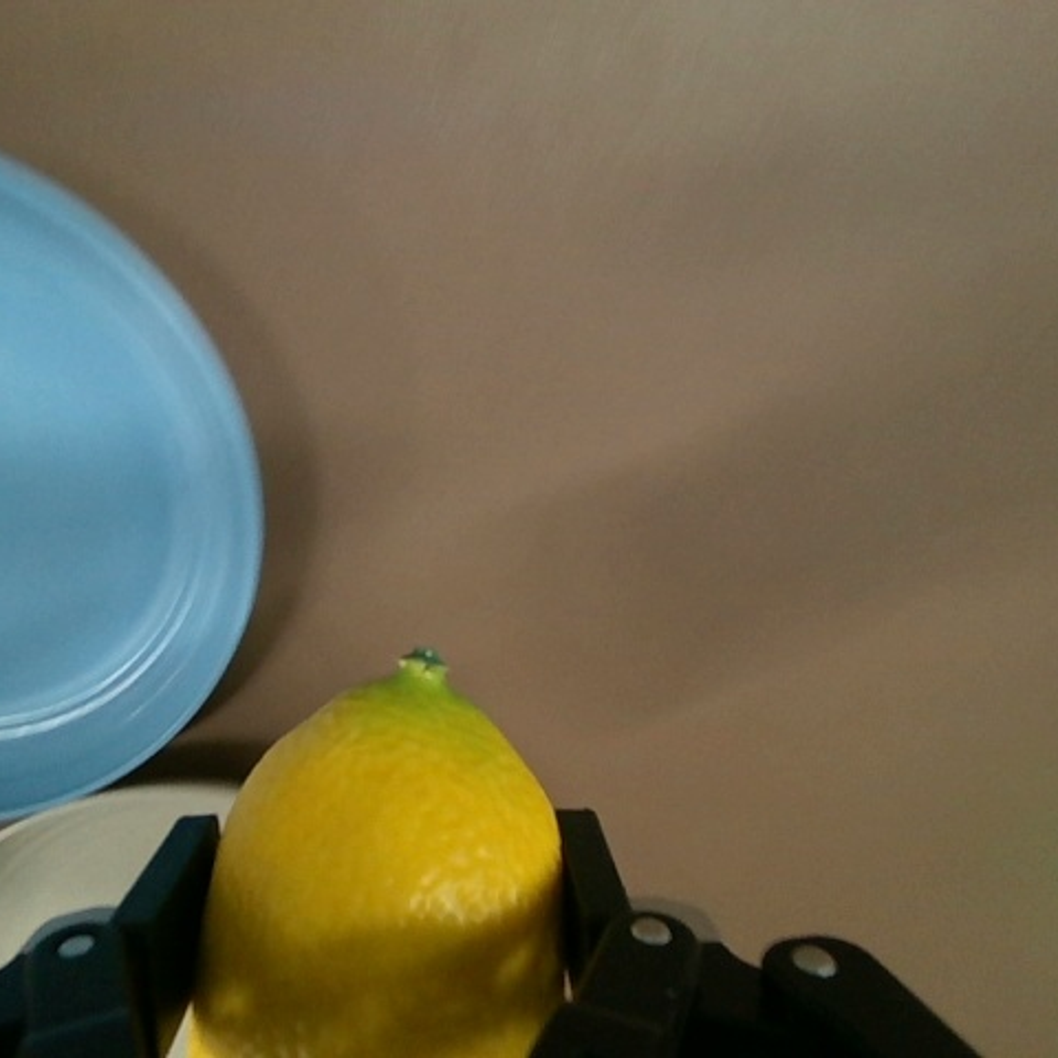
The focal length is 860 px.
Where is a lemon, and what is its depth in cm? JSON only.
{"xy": [380, 873], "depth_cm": 11.9}
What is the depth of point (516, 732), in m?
0.30
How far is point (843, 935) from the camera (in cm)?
33.4
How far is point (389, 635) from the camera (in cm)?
28.3
